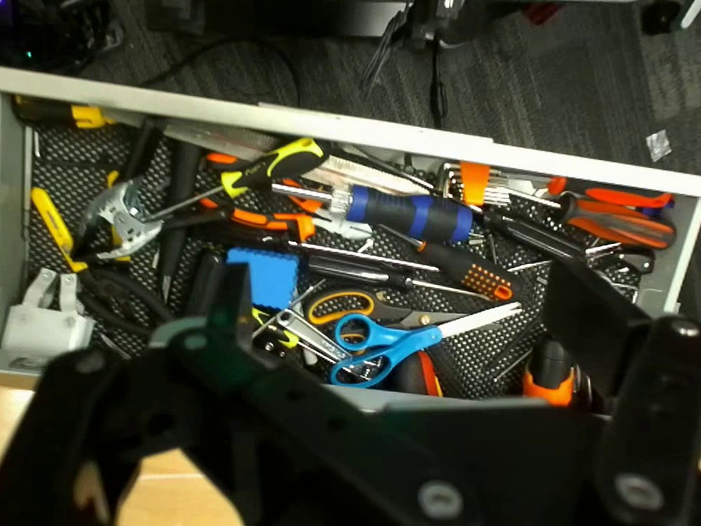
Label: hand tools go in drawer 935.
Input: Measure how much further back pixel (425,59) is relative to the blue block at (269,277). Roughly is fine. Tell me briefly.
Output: The gap is 75 cm.
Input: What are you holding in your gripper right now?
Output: Nothing that I can see.
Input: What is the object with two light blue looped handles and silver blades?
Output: It is a pair of scissors.
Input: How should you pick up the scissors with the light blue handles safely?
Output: Keep the blades closed, grip them by the handles and point the tips away from people.
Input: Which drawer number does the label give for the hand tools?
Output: The label says hand tools go in drawer 935.
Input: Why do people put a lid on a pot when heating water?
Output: A lid traps heat and steam, so the water boils sooner.
